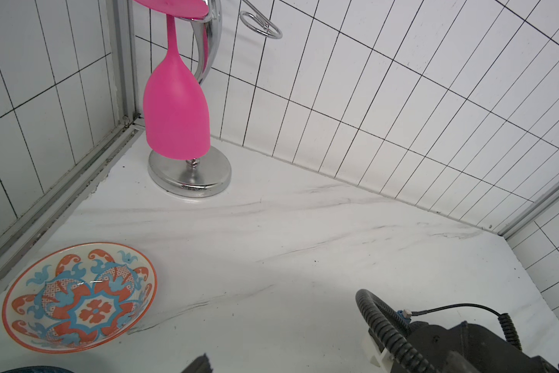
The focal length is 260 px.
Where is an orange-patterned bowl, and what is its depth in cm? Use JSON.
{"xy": [82, 295], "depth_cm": 30.7}
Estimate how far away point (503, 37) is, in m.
0.53
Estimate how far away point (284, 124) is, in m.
0.61
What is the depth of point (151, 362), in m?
0.30
